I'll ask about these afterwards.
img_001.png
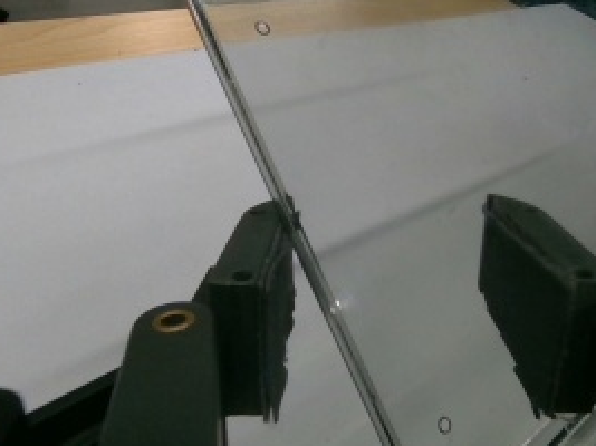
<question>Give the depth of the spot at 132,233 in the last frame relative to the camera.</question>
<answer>Estimated at 7.1 inches.</answer>
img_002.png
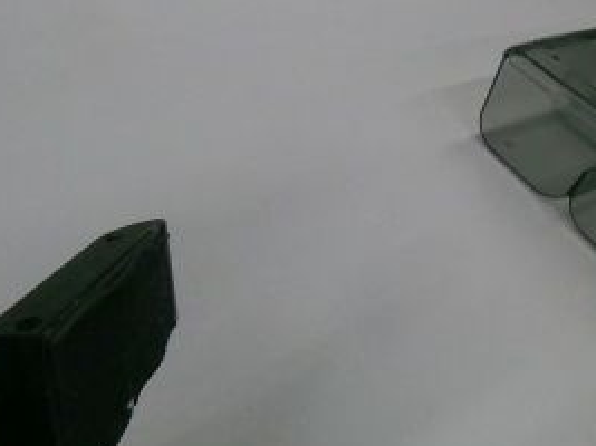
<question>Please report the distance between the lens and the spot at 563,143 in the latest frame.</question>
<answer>It's about 7.7 inches away.</answer>
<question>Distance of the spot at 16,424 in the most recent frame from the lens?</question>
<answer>Looks like 2.5 inches.</answer>
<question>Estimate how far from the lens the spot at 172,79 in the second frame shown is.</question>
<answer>Estimated at 9.7 inches.</answer>
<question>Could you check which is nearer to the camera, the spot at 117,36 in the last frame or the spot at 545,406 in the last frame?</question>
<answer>Closer: the spot at 545,406 in the last frame</answer>
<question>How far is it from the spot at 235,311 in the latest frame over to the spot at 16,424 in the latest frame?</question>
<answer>Approximately 4.0 inches.</answer>
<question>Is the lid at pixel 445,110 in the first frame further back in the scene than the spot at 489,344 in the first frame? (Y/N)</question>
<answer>Y.</answer>
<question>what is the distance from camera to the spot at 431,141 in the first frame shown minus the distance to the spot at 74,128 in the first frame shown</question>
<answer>I'd say -3.5 inches.</answer>
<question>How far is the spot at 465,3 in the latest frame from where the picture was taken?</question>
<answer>Estimated at 13.7 inches.</answer>
